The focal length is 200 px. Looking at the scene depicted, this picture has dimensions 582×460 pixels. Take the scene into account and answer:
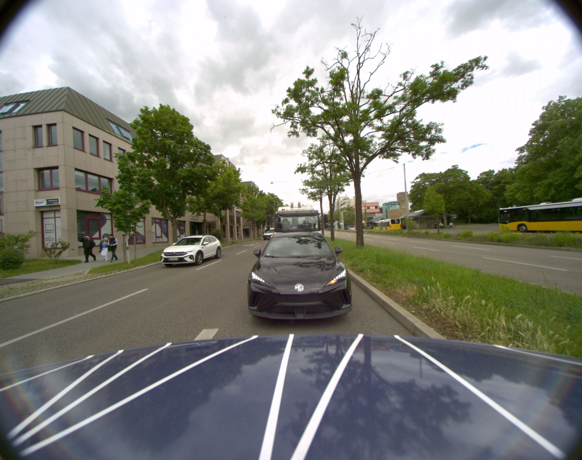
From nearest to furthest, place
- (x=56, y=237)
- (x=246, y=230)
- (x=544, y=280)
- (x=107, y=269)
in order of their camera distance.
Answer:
(x=544, y=280)
(x=107, y=269)
(x=56, y=237)
(x=246, y=230)

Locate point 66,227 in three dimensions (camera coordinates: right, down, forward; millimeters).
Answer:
(-16910, -379, 15334)

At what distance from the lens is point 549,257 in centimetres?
965

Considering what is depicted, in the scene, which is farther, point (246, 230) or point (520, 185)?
point (246, 230)

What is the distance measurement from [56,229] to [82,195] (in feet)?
10.2

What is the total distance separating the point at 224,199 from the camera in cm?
2368

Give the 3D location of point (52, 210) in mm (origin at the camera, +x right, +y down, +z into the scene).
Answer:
(-18339, -1646, 15647)

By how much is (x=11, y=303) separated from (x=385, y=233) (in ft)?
130

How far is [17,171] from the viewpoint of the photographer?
15.8 metres

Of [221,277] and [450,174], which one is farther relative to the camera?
[450,174]

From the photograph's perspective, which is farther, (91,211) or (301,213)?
(91,211)

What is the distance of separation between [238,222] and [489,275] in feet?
133

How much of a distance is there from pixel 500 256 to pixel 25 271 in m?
24.5

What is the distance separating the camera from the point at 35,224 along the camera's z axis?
1559cm

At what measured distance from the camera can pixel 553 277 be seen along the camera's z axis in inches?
239

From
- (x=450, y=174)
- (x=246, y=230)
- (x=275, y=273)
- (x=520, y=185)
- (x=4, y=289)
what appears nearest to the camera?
(x=275, y=273)

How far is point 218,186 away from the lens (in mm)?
23858

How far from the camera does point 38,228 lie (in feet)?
51.4

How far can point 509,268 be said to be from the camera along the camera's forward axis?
24.2 feet

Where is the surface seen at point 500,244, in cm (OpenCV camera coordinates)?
(1503, 92, 1473)

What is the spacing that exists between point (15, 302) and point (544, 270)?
16083 millimetres

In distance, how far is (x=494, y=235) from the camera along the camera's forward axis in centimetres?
1599

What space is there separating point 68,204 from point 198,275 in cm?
1520
